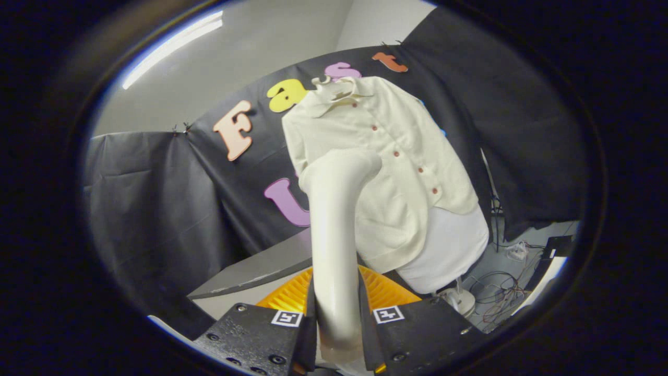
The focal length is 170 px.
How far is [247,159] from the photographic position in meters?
0.736

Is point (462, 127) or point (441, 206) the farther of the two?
point (462, 127)

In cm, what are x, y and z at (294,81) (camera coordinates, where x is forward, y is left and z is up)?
(73.1, 24.6, 72.4)

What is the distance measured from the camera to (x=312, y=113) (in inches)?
16.65

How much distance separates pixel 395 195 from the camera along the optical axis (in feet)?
1.322

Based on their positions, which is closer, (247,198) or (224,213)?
(224,213)

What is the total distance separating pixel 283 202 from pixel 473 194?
2.446ft

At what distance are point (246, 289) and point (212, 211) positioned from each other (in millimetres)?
526

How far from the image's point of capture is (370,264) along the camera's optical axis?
1.259 feet

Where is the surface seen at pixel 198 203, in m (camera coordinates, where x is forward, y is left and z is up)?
(0.579, 0.626, -0.044)

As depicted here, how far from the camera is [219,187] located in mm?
706

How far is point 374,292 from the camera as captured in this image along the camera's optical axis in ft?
0.308

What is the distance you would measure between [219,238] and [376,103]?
0.822 metres

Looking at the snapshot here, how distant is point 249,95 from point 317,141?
747 millimetres

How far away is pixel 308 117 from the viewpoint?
1.400 feet

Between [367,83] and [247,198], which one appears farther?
[247,198]

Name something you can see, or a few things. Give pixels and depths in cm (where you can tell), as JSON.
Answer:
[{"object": "stand", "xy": [460, 298]}, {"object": "cream buttoned shirt", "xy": [388, 156], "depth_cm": 41.0}, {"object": "smooth cream steamer", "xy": [334, 235], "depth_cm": 12.2}, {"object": "mannequin torso", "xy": [449, 250], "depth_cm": 37.3}]

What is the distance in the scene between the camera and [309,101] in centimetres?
42.3
